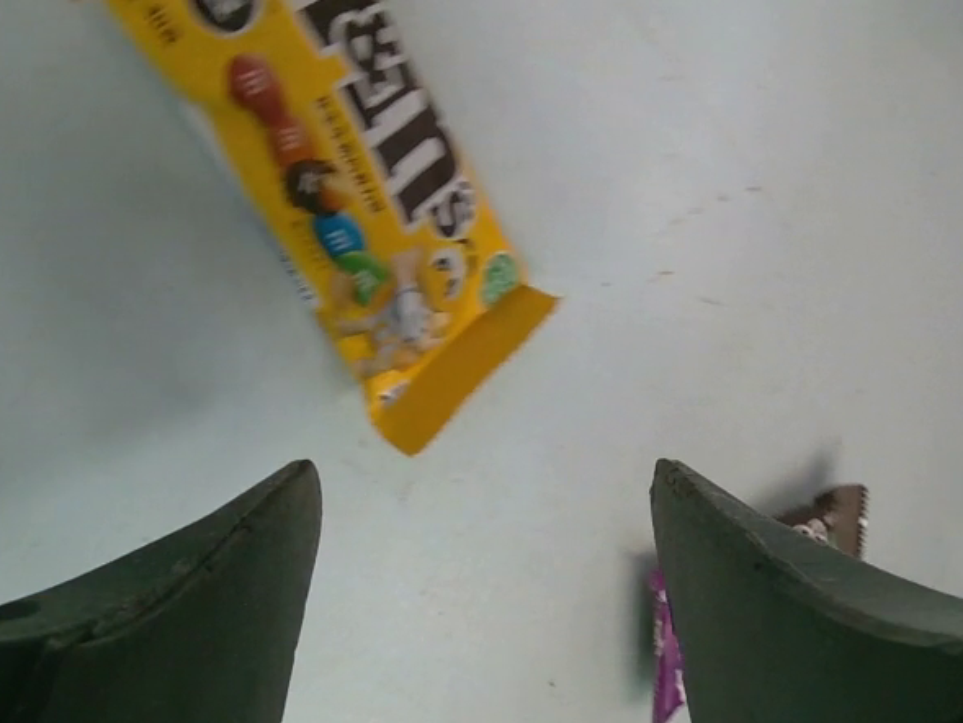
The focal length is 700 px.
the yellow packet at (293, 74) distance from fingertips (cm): 9
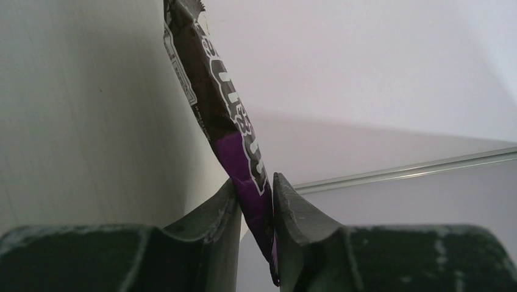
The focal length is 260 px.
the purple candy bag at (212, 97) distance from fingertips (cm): 6
